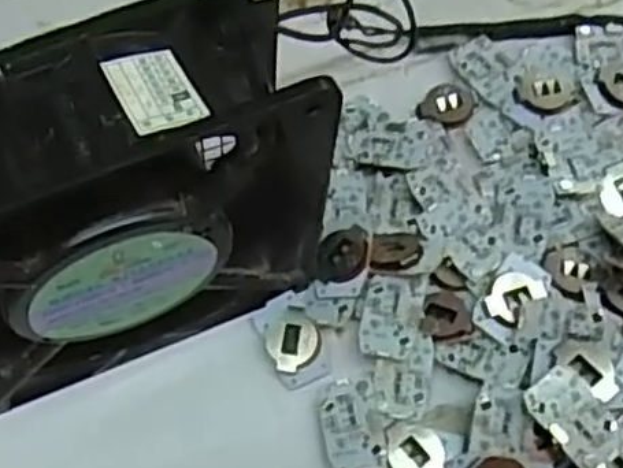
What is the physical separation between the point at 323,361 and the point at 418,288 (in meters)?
0.039

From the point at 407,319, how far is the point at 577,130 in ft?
0.319

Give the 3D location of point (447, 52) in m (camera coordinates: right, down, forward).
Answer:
(0.050, -0.068, 0.342)

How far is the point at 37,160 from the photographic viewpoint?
0.183m

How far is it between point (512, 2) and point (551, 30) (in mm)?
22

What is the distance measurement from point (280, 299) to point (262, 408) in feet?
0.121

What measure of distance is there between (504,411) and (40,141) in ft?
0.536

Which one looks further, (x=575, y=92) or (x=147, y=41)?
(x=575, y=92)

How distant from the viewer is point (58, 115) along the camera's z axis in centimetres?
18.7

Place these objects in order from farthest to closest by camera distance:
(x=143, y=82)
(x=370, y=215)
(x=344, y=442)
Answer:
(x=370, y=215), (x=344, y=442), (x=143, y=82)

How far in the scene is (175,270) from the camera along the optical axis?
23.8 cm

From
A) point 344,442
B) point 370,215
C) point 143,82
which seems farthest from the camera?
point 370,215

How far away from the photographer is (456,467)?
0.269 meters

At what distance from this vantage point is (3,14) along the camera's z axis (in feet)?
1.128

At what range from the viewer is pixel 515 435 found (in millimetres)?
271

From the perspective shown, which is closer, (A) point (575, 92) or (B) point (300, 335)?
(B) point (300, 335)

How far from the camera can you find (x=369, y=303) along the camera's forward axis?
290 mm

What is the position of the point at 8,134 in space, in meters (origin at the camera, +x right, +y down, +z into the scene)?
(-0.065, -0.021, 0.185)

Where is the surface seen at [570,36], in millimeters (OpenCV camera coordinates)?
(97, -74, 347)

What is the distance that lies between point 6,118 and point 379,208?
0.154 meters

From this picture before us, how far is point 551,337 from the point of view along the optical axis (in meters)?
0.282

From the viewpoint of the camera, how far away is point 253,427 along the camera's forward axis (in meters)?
0.279
